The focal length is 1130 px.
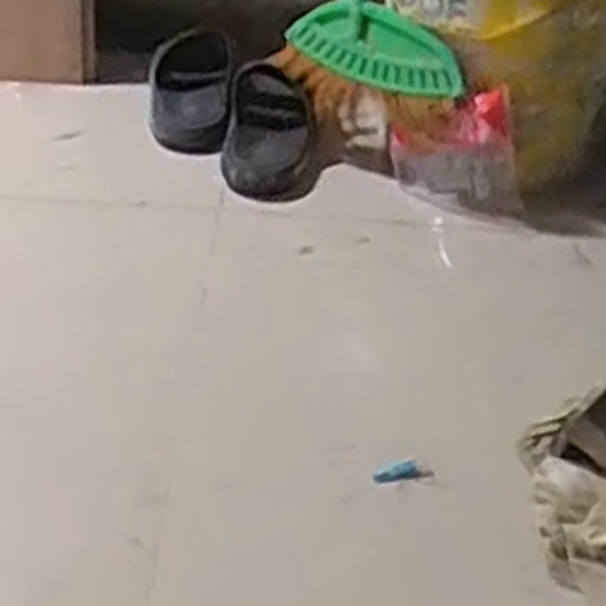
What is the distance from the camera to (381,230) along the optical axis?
1199mm

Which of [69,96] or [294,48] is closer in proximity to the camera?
[294,48]

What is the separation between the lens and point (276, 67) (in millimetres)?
1280

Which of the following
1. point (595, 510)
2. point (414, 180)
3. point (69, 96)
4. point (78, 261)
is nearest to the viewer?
point (595, 510)

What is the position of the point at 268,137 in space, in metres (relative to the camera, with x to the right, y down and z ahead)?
(-0.040, -0.193, 1.307)

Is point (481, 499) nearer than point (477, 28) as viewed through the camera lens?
Yes

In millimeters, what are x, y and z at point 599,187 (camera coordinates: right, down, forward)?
(337, -131, 1281)

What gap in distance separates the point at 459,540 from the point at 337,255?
403 millimetres

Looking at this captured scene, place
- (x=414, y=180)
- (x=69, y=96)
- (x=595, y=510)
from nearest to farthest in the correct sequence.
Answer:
(x=595, y=510) < (x=414, y=180) < (x=69, y=96)

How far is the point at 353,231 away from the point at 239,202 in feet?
0.43

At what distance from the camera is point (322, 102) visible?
1.29 m

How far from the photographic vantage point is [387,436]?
923 millimetres

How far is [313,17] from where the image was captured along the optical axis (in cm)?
128.6

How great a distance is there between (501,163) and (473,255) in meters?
0.11

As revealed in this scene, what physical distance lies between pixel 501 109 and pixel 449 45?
0.285 ft

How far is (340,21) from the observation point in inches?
49.22

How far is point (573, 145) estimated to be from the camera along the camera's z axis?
4.024 feet

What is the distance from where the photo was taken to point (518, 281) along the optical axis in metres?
1.14

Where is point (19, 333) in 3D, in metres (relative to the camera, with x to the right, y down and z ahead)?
(-0.259, 0.028, 1.027)

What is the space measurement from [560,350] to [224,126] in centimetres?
50.4

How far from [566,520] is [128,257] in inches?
20.40

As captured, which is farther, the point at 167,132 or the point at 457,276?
the point at 167,132

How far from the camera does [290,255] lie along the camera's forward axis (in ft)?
3.74
